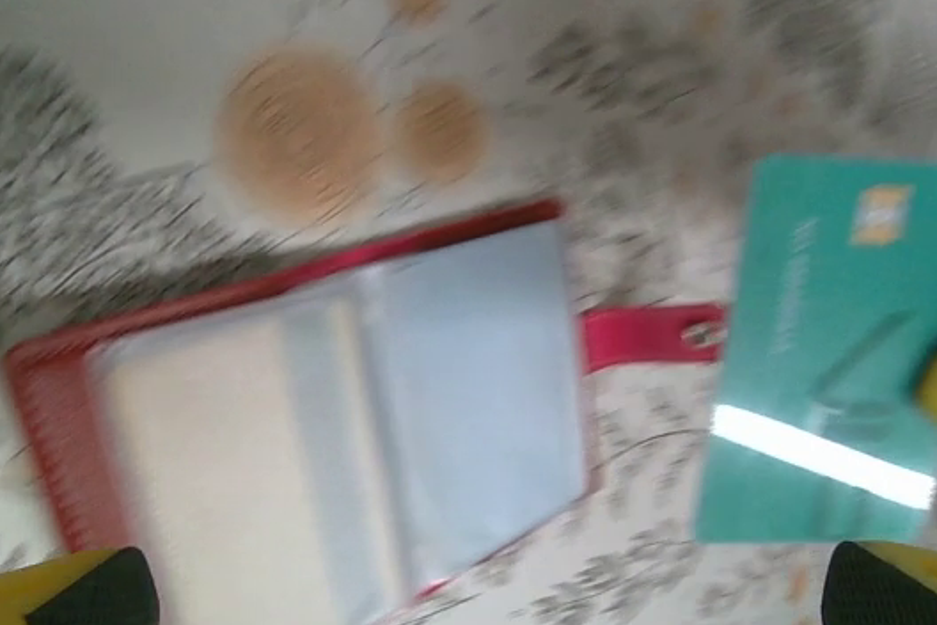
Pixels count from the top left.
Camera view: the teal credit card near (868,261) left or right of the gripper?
Right.
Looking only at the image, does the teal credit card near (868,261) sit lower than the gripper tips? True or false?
False.
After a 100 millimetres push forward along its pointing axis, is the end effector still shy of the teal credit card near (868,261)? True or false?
False.
